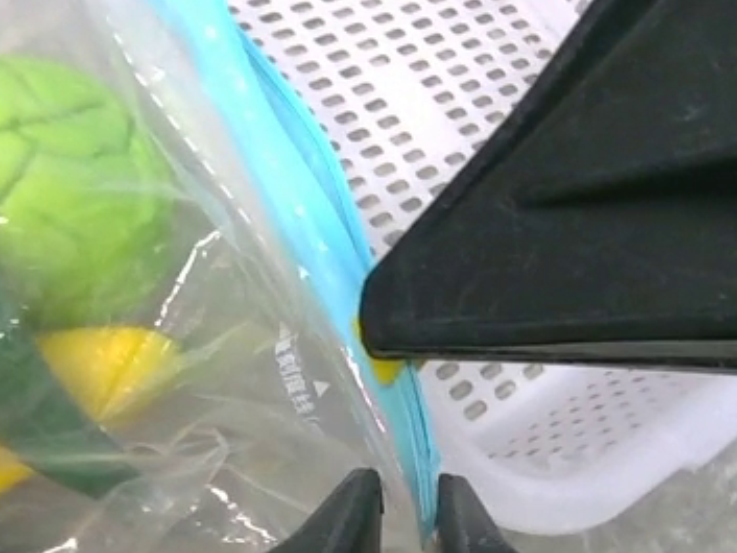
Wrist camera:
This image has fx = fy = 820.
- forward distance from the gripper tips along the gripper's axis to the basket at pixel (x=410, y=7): 296 millimetres
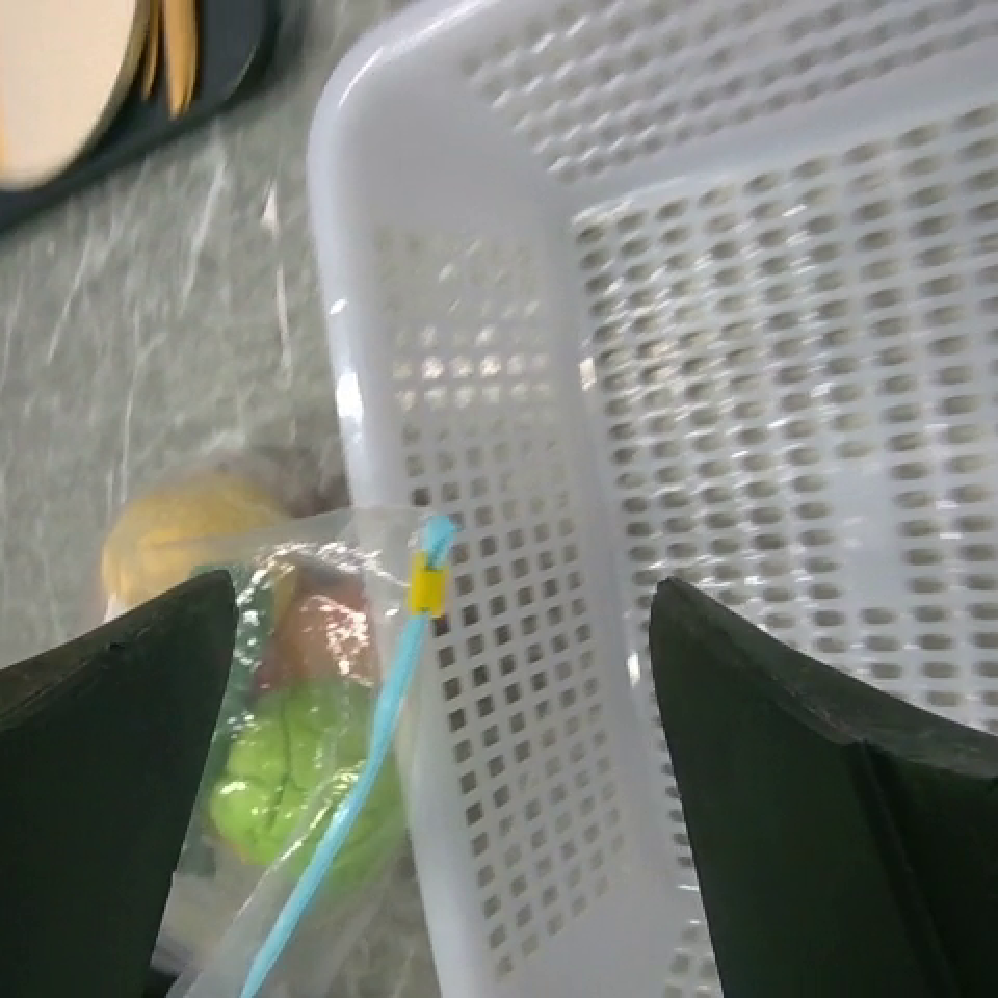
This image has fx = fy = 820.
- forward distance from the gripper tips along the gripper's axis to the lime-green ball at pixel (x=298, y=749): 22 millimetres
